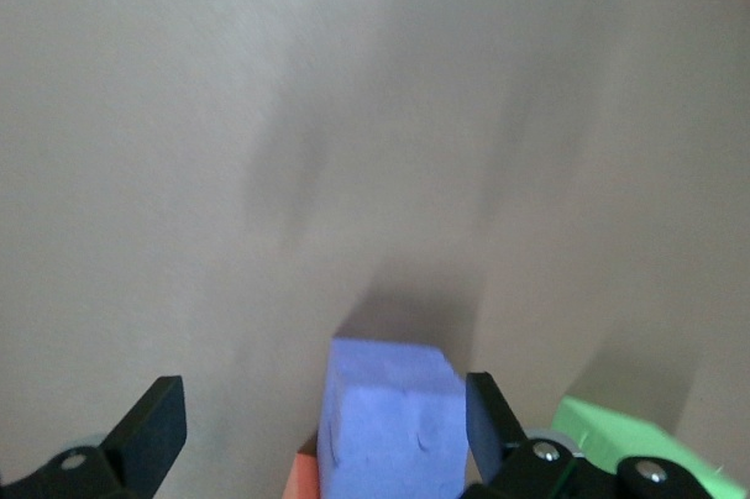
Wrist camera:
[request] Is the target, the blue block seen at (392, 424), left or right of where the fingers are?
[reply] In this image, the blue block seen at (392, 424) sits on the gripper's right.
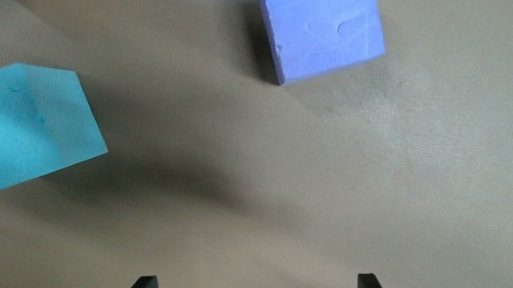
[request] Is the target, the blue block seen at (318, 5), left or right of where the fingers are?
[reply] In this image, the blue block seen at (318, 5) sits on the gripper's right.
